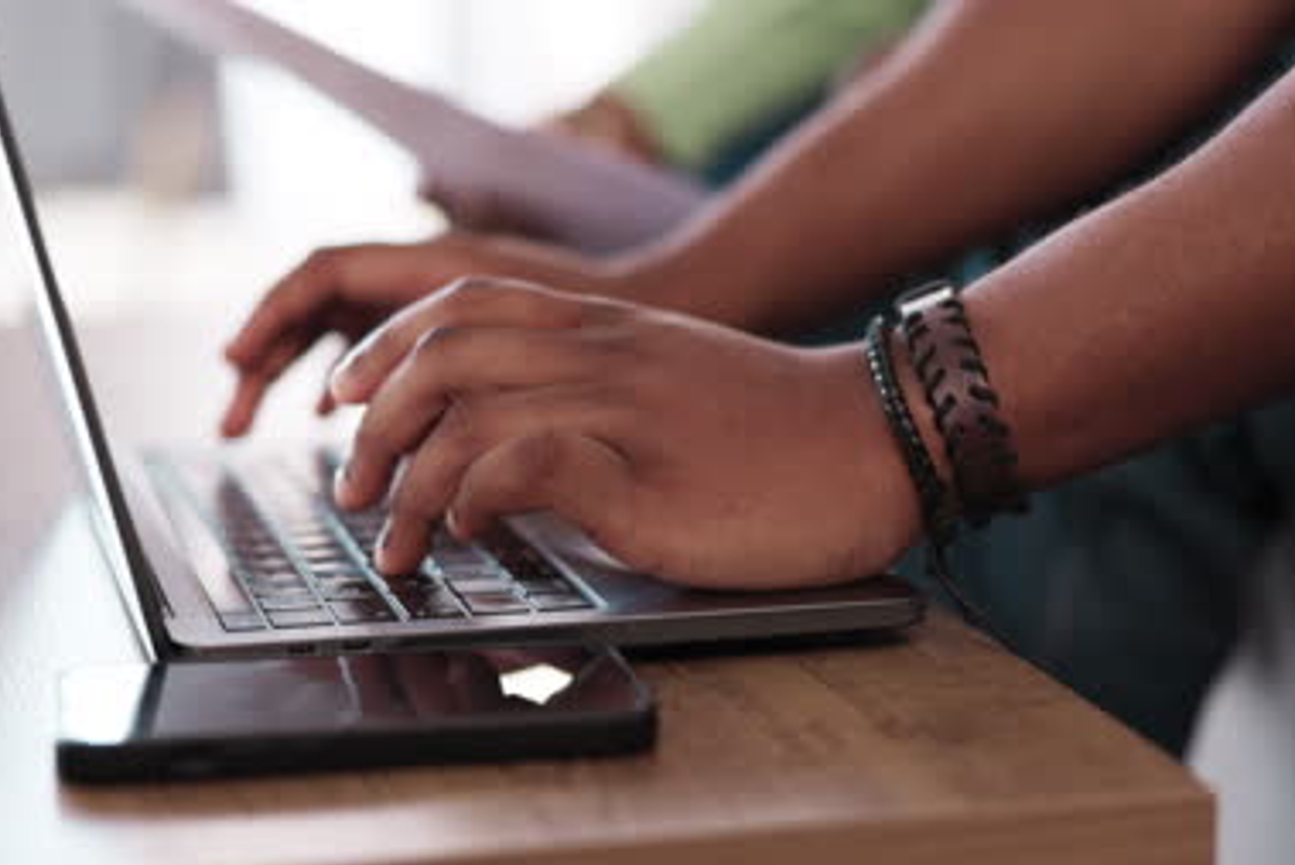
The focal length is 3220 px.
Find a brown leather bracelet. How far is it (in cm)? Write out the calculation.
Location: (961, 401)
Opposite edges: (924, 288), (996, 514)
Apparent size = sqrt((996 - 924)^2 + (514 - 288)^2) = 237 px
Actual size ≈ 6.2 cm
Distance from the camera = focal length * actual size / apparent size = 3220 * 6.2 / 237 = 84.2 cm
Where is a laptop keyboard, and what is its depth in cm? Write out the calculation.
Location: (339, 548)
Opposite edges: (155, 476), (592, 606)
Apparent size = sqrt((592 - 155)^2 + (606 - 476)^2) = 456 px
Actual size ≈ 12.4 cm
Distance from the camera = focal length * actual size / apparent size = 3220 * 12.4 / 456 = 87.6 cm
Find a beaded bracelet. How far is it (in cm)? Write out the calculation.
Location: (917, 466)
Opposite edges: (873, 319), (972, 623)
Apparent size = sqrt((972 - 873)^2 + (623 - 319)^2) = 320 px
Actual size ≈ 8.3 cm
Distance from the camera = focal length * actual size / apparent size = 3220 * 8.3 / 320 = 83.5 cm
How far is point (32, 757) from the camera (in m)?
0.741
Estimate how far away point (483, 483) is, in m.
0.823
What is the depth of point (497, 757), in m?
0.729
